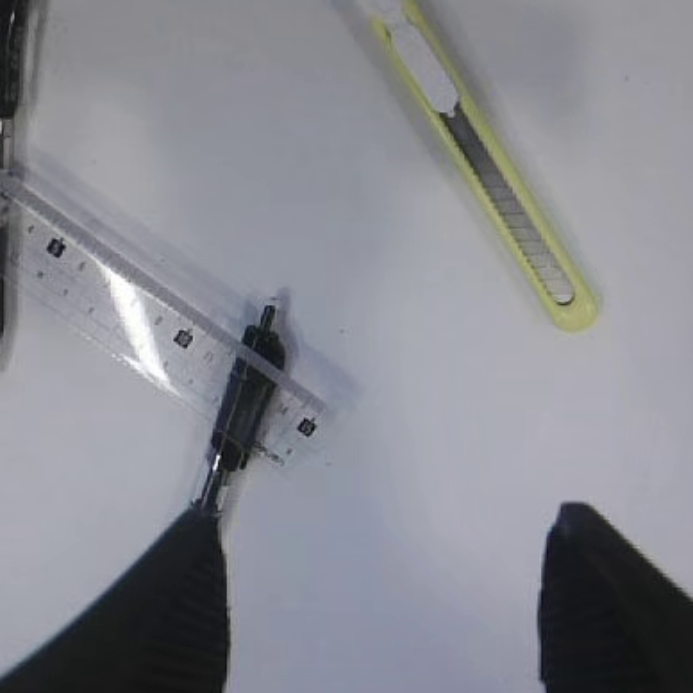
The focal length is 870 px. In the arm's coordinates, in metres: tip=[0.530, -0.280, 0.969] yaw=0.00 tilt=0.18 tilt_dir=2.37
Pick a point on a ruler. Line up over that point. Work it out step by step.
Ruler: pixel (115, 299)
Where the gripper would land: (433, 269)
Gap right in the picture ≈ -0.103 m
Gap up in the picture ≈ -0.010 m
Picture right, in the arm's axes = (cos(yaw), sin(yaw)) = (cos(0.00), sin(0.00)) = (1.000, 0.000)
Picture up, in the arm's axes = (-sin(yaw), cos(yaw)) = (0.000, 1.000)
Move = gap right * picture right + gap up * picture up = -0.103 * (1.000, 0.000) + (-0.010) * (0.000, 1.000) = (-0.103, -0.010) m
Target = tip + move = (0.530, -0.280) + (-0.103, -0.010) = (0.427, -0.290) m
Distance to move = sqrt((-0.103)^2 + (-0.010)^2) = 0.103 m
Already lined up (within 0.02 m)? 0.103 >= 0.02, so no
